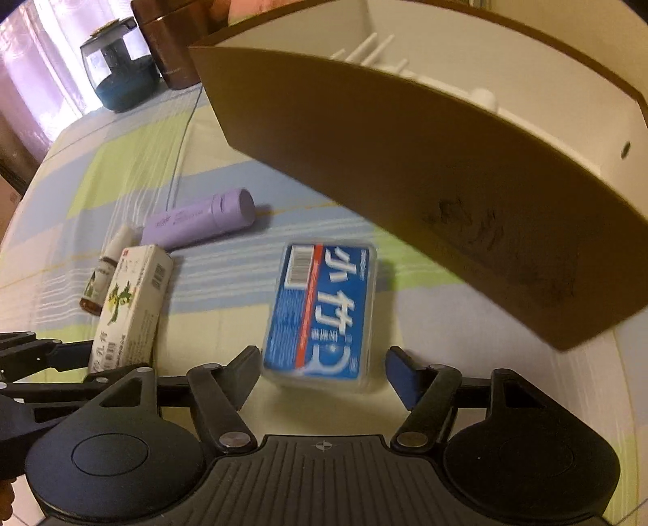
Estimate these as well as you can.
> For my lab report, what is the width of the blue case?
4.9 centimeters
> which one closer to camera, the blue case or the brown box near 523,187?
the brown box
